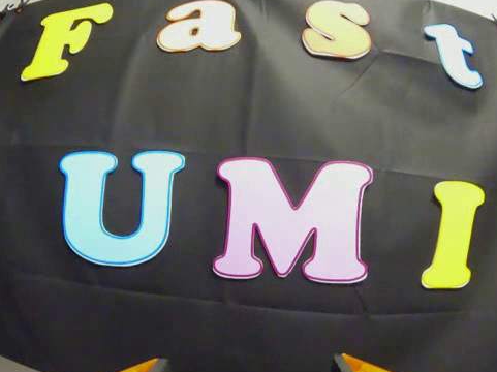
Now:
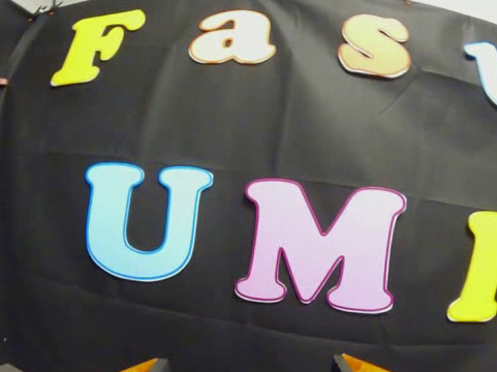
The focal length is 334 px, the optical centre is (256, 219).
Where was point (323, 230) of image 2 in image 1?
[295, 205]
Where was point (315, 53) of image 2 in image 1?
[280, 38]
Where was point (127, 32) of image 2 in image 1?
[95, 25]
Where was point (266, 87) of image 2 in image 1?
[233, 71]
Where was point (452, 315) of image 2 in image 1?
[426, 282]
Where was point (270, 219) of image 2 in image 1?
[242, 197]
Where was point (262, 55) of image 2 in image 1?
[228, 41]
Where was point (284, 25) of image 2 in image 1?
[249, 12]
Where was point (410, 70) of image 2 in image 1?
[371, 51]
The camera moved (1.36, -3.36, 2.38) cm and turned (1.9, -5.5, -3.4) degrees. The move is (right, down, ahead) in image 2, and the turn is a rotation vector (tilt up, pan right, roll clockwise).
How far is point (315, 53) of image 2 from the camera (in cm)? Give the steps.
Same point in image 1: (280, 38)
Lens distortion: too large to triangulate
Depth ≈ 76.5 cm
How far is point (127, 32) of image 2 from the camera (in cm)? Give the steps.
Same point in image 1: (95, 25)
Lens distortion: too large to triangulate
Depth ≈ 81.3 cm
